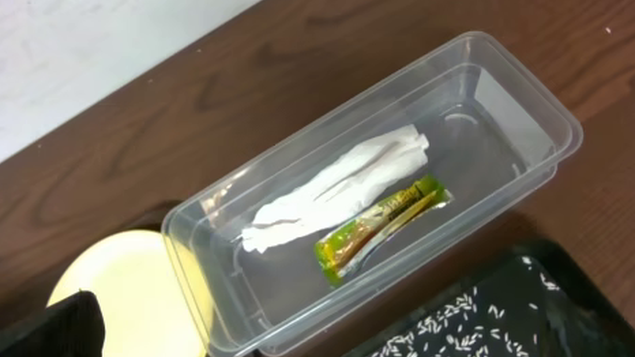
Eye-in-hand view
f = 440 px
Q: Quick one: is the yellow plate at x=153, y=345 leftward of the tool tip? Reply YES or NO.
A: YES.
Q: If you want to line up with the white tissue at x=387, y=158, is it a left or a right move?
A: Right.
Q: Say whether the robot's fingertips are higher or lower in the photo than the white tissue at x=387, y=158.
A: Lower.
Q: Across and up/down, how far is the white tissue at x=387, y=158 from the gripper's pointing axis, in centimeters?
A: 6.7 centimeters to the right and 9.4 centimeters down.
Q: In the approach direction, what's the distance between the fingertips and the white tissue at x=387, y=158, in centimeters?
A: 31.9 centimeters.
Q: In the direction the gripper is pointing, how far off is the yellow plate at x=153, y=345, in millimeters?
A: 251 millimeters.
